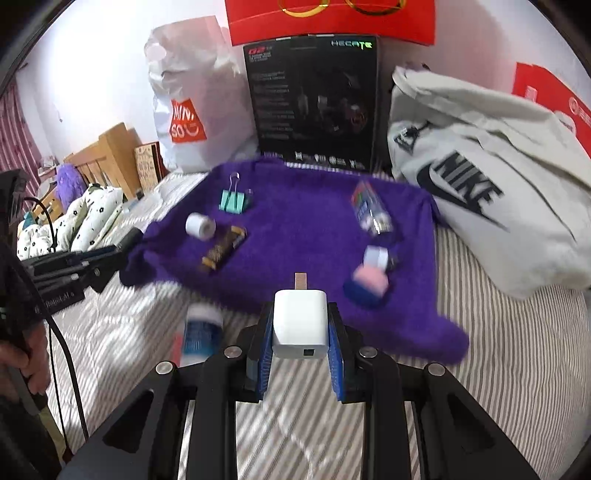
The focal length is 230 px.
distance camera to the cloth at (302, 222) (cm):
28
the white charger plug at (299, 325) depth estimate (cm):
10
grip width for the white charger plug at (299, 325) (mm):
25
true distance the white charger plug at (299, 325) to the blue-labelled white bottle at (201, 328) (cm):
11
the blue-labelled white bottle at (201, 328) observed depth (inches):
7
